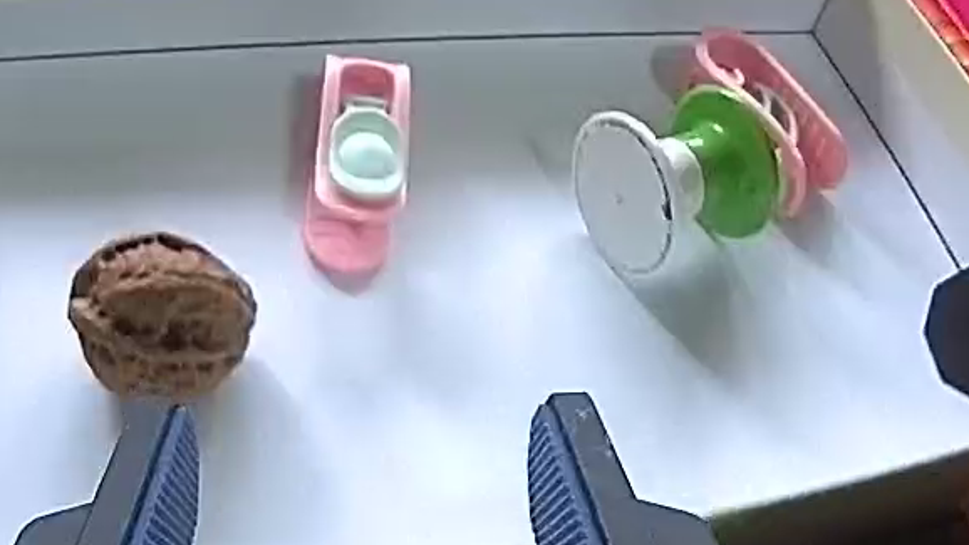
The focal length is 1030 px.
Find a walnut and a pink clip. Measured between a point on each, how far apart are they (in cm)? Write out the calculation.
Walnut: at (160, 311), depth ~ 16.6 cm
Pink clip: at (793, 145), depth ~ 21.1 cm
Gap in the image plane ~ 13.0 cm
Depth gap = 21.1 - 16.6 = 4.5 cm
Total distance = sqrt(gap in the image plane**2 + depth gap**2) = sqrt(13.0**2 + 4.5**2) = 13.8 cm
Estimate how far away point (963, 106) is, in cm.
21.9
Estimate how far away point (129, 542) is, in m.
0.091
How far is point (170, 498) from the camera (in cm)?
10.4
